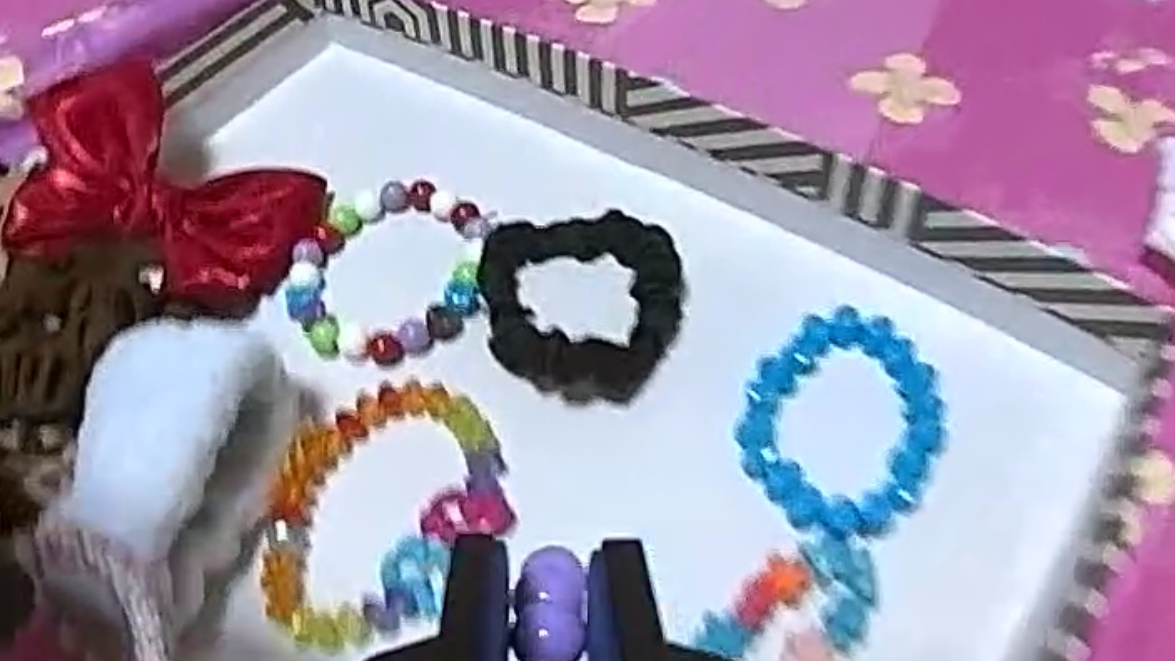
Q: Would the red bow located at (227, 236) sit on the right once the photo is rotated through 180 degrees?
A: yes
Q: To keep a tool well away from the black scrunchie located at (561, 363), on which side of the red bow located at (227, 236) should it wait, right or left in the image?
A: left
